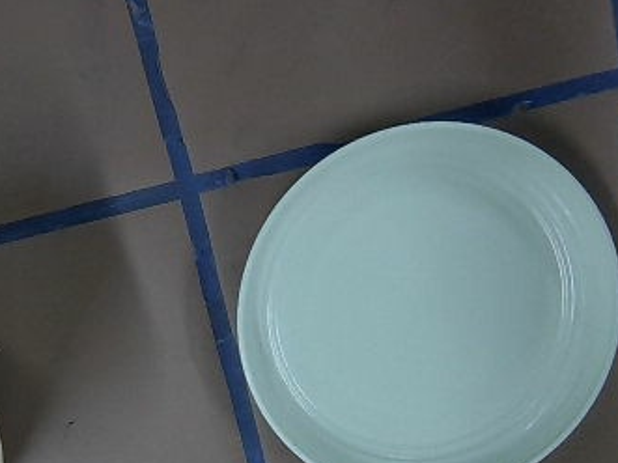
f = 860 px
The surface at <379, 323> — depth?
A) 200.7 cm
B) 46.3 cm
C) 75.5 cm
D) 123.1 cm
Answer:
B) 46.3 cm
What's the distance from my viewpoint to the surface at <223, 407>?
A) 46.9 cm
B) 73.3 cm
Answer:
A) 46.9 cm
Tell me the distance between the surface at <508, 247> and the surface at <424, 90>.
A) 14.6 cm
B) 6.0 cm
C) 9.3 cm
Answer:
C) 9.3 cm
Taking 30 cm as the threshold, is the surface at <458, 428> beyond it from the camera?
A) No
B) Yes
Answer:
B) Yes
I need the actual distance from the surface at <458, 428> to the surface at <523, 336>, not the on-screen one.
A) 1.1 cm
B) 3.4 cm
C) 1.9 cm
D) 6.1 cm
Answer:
D) 6.1 cm
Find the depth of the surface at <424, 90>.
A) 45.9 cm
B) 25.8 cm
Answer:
A) 45.9 cm
